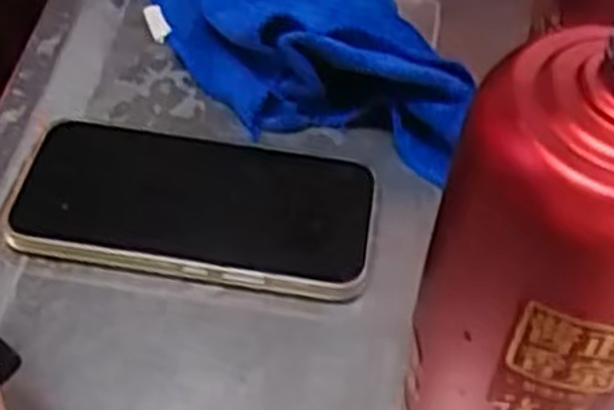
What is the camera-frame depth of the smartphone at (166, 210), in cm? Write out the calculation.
Opposite edges: (14, 184), (371, 238)
True size across the view ≈ 16.0 cm
Apparent size = √((371 − 14)² + (238 − 184)²) = 361 px
Focal length ≈ 920 px
Depth = focal length × true size ÷ apparent size = 920 × 16.0 ÷ 361 = 40.8 cm
